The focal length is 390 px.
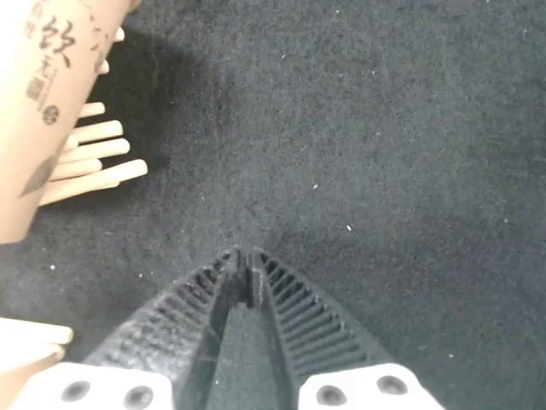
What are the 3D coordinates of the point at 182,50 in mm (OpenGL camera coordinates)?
(-32, 55, -144)

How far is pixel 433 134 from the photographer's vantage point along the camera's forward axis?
0.140m

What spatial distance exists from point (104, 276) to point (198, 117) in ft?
0.224

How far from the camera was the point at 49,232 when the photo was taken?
14.6 cm

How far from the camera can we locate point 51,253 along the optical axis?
0.145m

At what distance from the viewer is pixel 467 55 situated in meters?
0.136

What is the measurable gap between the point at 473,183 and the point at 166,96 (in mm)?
116

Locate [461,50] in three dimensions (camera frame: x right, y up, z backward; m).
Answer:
(0.067, 0.052, -0.136)

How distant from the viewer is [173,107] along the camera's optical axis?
0.144 metres

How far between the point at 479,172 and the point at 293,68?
0.077 metres

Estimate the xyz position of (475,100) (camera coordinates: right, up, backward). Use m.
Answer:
(0.074, 0.035, -0.139)

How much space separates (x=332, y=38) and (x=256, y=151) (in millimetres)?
49

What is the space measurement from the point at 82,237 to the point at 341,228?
3.78 inches

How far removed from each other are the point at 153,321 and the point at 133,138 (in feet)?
0.252

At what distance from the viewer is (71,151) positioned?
142 mm

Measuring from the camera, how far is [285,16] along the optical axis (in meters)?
0.140

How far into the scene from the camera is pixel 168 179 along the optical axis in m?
0.144

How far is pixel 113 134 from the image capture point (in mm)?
142
